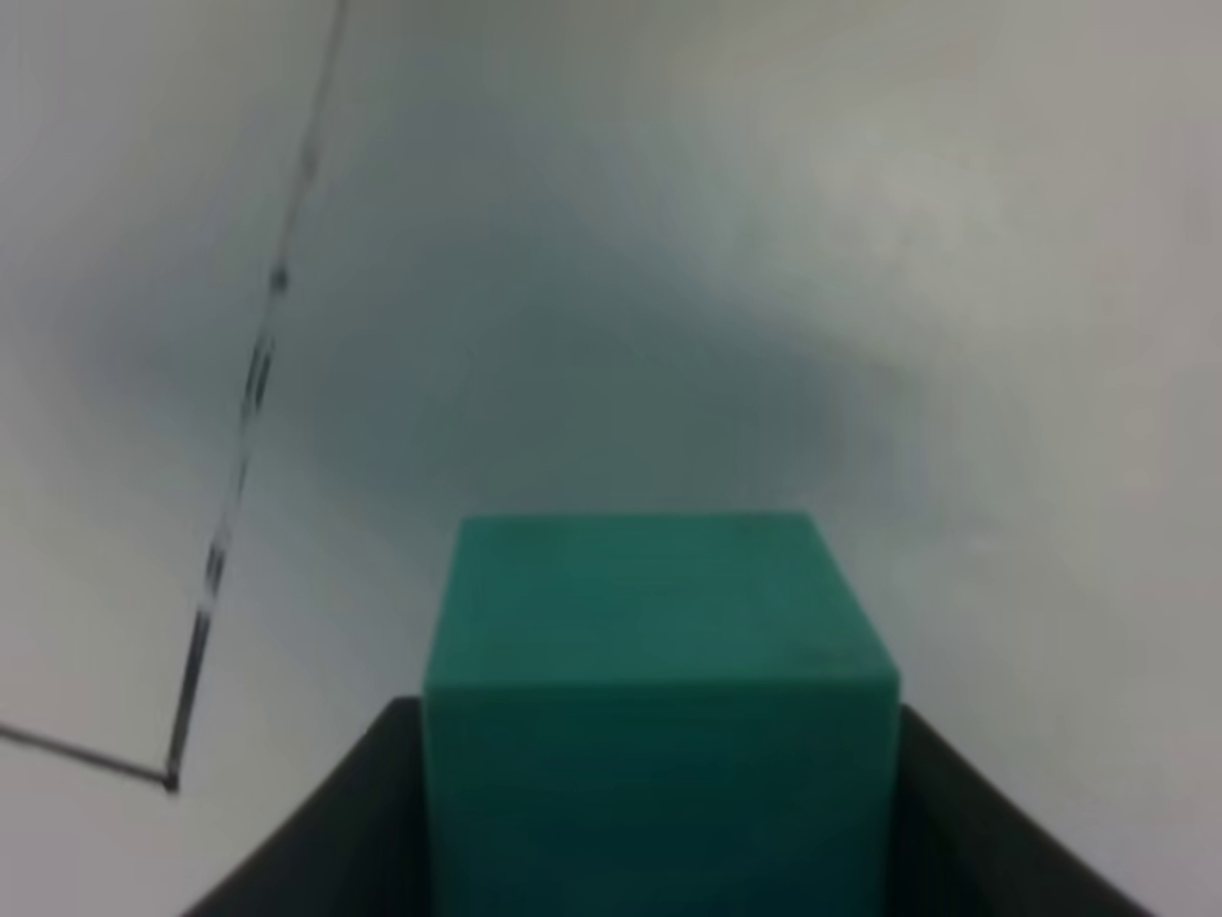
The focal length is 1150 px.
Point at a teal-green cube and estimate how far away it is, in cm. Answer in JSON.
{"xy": [663, 692], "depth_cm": 9.9}
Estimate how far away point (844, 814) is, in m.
0.10
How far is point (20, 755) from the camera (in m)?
0.21
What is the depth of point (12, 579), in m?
0.20
